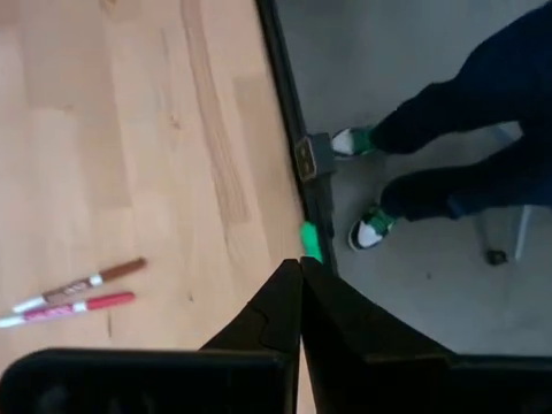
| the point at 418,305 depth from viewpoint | 1.31 m. |
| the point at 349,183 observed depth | 1.33 m. |
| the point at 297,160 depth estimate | 0.44 m. |
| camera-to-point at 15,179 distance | 0.38 m. |
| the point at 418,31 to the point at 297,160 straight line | 1.37 m. |
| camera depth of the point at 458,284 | 1.36 m. |
